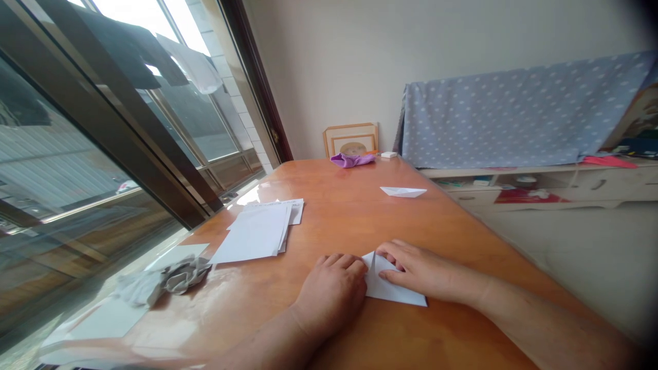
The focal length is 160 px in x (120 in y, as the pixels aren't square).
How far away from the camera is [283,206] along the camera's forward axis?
558 millimetres

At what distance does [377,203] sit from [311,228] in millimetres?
234

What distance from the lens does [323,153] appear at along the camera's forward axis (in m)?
1.605

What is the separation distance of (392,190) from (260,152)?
132.5 cm

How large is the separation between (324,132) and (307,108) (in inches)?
10.94

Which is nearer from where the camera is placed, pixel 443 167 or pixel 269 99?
pixel 269 99

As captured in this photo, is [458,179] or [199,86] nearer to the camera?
[458,179]

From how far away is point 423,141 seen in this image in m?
1.245

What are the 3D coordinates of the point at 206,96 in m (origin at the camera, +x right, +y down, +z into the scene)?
(-1.714, -1.714, 2.278)

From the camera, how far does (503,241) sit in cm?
34.7

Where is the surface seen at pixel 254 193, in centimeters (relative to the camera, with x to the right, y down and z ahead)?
(-130.8, 9.4, 281.2)

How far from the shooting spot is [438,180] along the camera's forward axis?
144.6cm

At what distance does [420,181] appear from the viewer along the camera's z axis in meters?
0.671

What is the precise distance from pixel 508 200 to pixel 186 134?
3.585 m

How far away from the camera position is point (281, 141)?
52.36 inches

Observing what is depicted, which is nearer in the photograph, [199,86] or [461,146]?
[461,146]

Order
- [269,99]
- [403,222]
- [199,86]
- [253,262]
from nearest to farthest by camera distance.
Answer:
[253,262] → [403,222] → [269,99] → [199,86]

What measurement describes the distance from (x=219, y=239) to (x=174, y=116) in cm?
252.2

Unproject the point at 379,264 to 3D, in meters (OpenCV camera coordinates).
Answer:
(0.094, 0.189, 0.314)

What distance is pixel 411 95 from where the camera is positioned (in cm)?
103.7

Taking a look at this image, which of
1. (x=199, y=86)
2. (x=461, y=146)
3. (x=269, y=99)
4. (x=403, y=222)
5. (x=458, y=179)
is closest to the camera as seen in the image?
(x=403, y=222)

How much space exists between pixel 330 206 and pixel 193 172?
570 millimetres

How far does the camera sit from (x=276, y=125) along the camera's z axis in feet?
4.132
